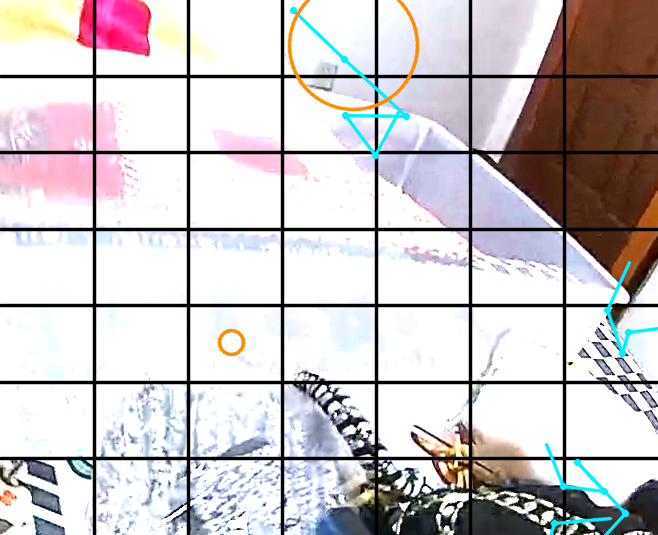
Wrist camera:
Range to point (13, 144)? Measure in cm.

around 23.9cm

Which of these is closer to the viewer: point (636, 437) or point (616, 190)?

point (636, 437)

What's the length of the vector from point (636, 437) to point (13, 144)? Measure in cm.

around 26.7cm

